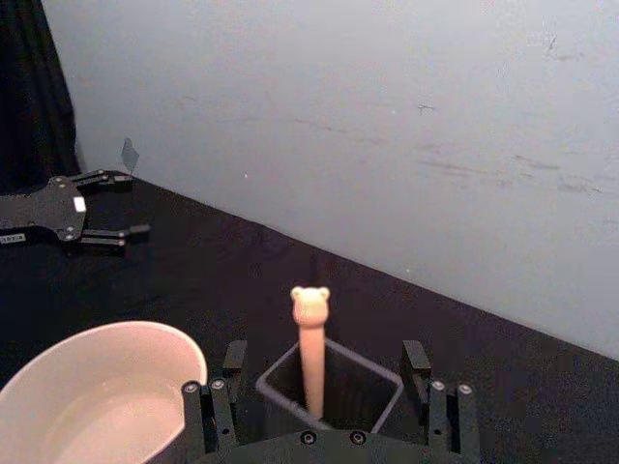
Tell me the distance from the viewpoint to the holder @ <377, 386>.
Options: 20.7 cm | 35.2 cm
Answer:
20.7 cm
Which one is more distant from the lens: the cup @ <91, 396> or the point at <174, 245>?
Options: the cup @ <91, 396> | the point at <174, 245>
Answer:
the point at <174, 245>
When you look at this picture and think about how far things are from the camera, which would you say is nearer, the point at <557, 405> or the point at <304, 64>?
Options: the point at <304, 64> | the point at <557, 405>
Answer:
the point at <557, 405>
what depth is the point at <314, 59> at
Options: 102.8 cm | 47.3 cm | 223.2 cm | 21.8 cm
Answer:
47.3 cm
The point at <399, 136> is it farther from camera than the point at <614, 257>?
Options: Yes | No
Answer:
Yes
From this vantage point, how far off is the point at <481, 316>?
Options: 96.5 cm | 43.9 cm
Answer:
43.9 cm
